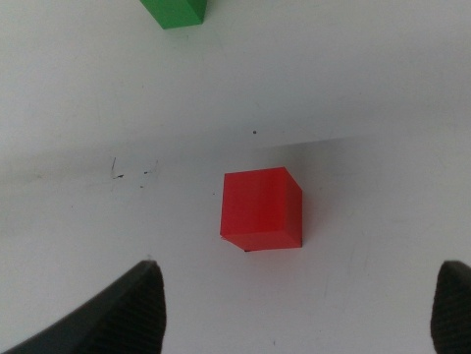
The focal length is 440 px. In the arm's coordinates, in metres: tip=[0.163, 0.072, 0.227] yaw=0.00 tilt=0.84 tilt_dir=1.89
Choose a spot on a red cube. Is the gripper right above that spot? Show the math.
Red cube: at (262, 195)
Where the gripper would land: (391, 352)
Offset right in the picture ≈ -0.070 m
Offset up in the picture ≈ 0.099 m
Picture right, in the arm's axes = (cos(yaw), sin(yaw)) = (cos(0.00), sin(0.00)) = (1.000, 0.000)
Picture up, in the arm's axes = (-sin(yaw), cos(yaw)) = (0.000, 1.000)
Move = offset right × picture right + offset up × picture up = -0.070 × (1.000, 0.000) + 0.099 × (0.000, 1.000) = (-0.070, 0.099) m
Target = tip + move = (0.163, 0.072) + (-0.070, 0.099) = (0.093, 0.171) m
Distance to move = √((-0.070)² + 0.099²) = 0.121 m
Lined up (within 0.02 m)? 0.121 ≥ 0.02, so no
